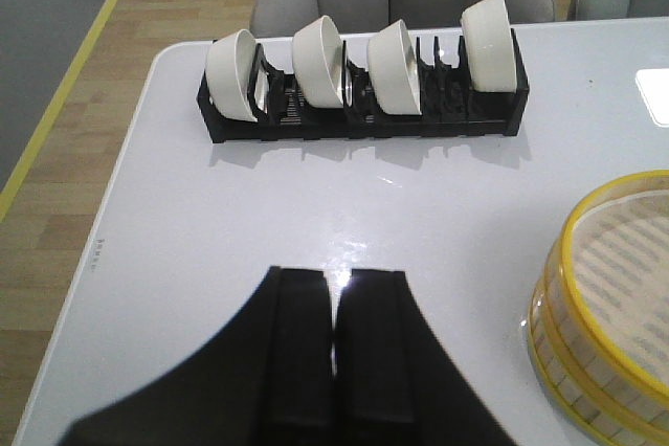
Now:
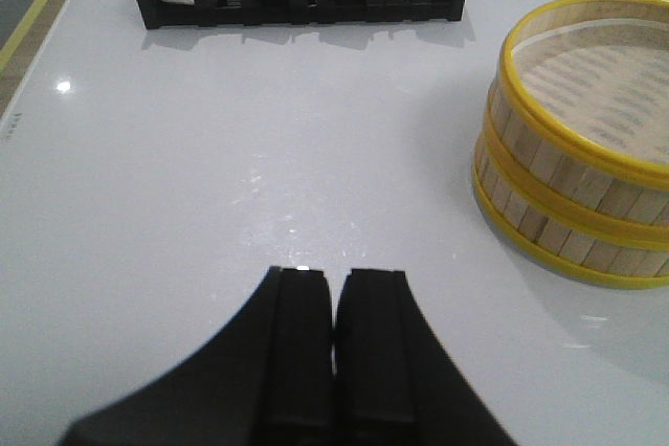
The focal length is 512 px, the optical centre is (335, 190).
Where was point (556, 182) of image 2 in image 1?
[611, 390]
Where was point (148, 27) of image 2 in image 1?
[214, 141]
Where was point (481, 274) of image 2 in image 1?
out of view
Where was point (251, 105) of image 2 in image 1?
[312, 235]
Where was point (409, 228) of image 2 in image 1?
hidden
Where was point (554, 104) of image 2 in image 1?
[610, 294]
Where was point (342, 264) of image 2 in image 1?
hidden
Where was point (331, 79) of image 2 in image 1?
[387, 204]
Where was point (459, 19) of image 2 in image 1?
[515, 134]
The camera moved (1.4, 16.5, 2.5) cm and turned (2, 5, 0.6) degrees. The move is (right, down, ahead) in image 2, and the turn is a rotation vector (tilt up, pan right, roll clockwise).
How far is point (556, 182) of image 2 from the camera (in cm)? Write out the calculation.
In image 1: (611, 390)
Lens distortion: small
Without the rotation = (611, 390) rotated by (-2, -5, -0.6) degrees = (561, 399)
Disparity in y = 399 - 182 = 217 px
Pixels from centre = 399 - 190 = 209 px
Depth = (focal length * move down - pixels from centre * move ahead) / disparity = (512 * 16.5 - 209 * 2.5) / 217 = (8448 - 522.5) / 217 = 7925.5 / 217 = 36.5 cm
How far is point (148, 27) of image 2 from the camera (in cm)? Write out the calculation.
In image 1: (214, 141)
Lens distortion: small
Without the rotation = (214, 141) rotated by (-2, -5, -0.6) degrees = (166, 160)
Disparity in y = 160 - 27 = 133 px
Pixels from centre = 160 - 190 = -30 px
Depth = (focal length * move down - pixels from centre * move ahead) / disparity = (512 * 16.5 - (-30) * 2.5) / 133 = (8448 - (-75)) / 133 = 8523 / 133 = 64.1 cm
